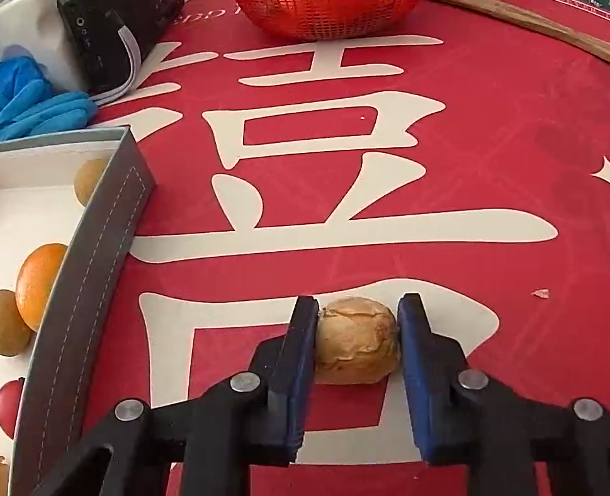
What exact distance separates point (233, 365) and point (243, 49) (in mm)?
218

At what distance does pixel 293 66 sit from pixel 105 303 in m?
0.176

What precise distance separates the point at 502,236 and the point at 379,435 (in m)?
0.090

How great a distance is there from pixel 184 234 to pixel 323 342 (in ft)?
0.279

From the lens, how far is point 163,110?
0.219m

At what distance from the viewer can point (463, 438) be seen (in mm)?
66

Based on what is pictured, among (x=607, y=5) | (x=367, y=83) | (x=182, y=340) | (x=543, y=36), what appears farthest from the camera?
(x=607, y=5)

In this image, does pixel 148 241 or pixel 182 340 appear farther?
pixel 148 241

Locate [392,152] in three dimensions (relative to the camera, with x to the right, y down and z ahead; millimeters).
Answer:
(40, -44, 172)

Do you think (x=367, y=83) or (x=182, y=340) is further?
(x=367, y=83)

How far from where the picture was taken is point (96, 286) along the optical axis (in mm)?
135

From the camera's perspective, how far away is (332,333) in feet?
0.351

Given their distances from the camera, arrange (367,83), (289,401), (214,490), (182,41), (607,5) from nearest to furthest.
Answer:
(214,490), (289,401), (367,83), (182,41), (607,5)

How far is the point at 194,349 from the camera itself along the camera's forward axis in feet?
0.435

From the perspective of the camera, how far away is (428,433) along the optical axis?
2.71 inches

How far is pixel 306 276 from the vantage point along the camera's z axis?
0.469 feet

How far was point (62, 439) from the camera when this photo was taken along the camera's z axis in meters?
0.107

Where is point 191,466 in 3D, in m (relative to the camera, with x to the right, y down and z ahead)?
(-0.021, 0.039, 0.059)

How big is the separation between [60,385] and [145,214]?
89 mm

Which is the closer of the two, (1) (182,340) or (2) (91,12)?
(1) (182,340)

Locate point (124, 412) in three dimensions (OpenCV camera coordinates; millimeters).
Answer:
(-39, 36, 71)

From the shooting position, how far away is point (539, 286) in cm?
12.5

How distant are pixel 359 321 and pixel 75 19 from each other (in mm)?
252
